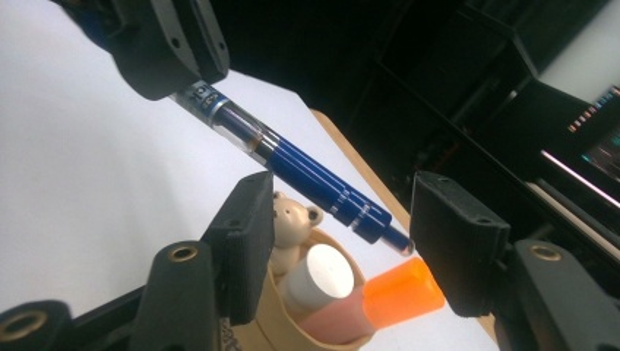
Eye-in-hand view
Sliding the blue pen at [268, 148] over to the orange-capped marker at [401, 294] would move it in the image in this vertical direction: down.
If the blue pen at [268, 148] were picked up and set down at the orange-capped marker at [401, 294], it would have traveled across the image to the right.
